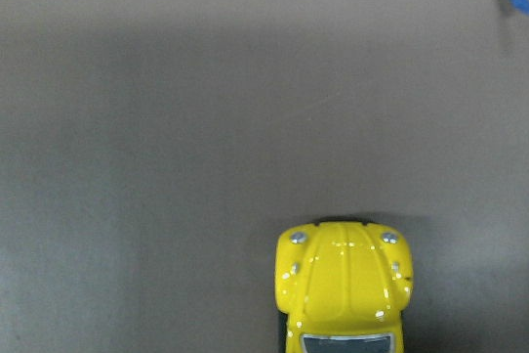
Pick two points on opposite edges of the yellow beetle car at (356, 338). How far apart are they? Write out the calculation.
Real size ~ 3.7 cm
Endpoints: (286, 338), (402, 338)
Size in the image = 402 - 286 = 116 px
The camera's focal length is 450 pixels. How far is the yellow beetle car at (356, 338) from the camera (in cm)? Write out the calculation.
Distance from the camera = focal length * real size / size in the image = 450 * 3.7 / 116 = 14.4 cm
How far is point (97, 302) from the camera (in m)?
0.179
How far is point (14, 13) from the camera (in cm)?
17.2
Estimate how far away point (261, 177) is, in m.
0.178
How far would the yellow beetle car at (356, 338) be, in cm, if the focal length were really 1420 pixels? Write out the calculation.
Distance from the camera = focal length * real size / size in the image = 1420 * 3.7 / 116 = 45.3 cm
